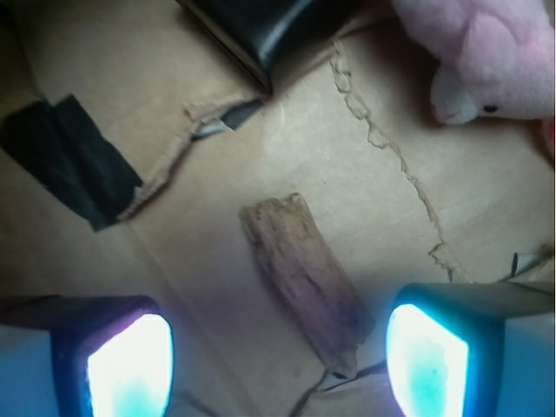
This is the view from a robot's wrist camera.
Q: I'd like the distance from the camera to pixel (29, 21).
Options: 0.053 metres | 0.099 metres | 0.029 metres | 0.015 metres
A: 0.099 metres
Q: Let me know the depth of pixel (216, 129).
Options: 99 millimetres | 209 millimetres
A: 99 millimetres
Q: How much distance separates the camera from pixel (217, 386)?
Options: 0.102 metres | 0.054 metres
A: 0.102 metres
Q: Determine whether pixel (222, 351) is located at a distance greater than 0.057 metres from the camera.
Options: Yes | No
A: Yes
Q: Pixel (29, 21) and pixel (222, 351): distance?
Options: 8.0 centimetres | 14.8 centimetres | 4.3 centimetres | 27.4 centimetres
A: 14.8 centimetres
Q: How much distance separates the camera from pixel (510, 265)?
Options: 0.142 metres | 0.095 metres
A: 0.095 metres
